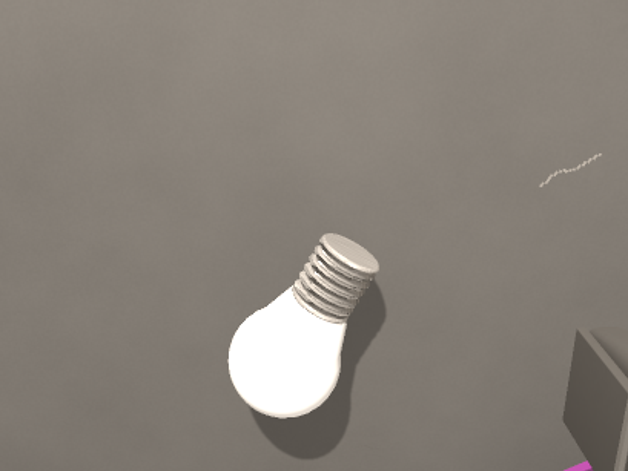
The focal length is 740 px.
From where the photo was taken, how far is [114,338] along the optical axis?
20.8cm

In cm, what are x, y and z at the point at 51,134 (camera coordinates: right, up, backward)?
(-6.6, 2.6, -18.4)

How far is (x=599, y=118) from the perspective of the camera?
7.58 inches

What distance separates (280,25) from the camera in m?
0.178

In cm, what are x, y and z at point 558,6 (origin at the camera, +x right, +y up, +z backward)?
(5.8, 5.5, -18.1)

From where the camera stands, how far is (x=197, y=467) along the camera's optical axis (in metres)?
0.227

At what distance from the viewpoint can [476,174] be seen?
19.6cm

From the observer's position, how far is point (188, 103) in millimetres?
184

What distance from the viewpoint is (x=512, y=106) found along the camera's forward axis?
19.0 centimetres

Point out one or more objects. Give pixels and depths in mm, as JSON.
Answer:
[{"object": "bulb", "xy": [301, 333], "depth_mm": 183}]

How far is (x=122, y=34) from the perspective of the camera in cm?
17.6
